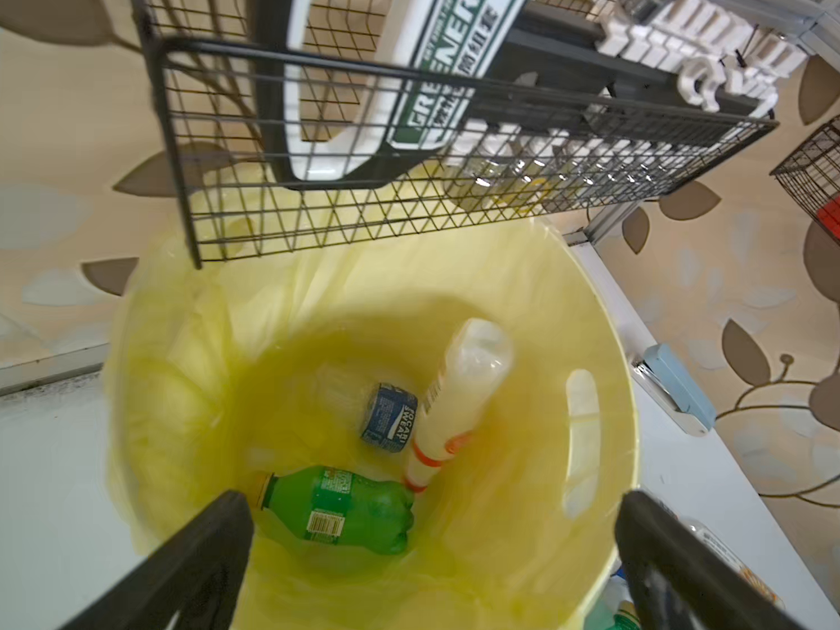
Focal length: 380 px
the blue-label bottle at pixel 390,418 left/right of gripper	left
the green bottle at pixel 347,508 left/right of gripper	left
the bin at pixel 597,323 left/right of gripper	right
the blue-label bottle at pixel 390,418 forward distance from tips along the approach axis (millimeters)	220
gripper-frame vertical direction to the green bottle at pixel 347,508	down
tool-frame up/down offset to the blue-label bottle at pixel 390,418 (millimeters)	180 down
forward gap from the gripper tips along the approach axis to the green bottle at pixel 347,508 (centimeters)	15.2
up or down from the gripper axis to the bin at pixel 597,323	down
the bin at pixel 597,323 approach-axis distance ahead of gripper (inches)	6.0
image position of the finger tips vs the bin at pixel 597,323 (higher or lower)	lower
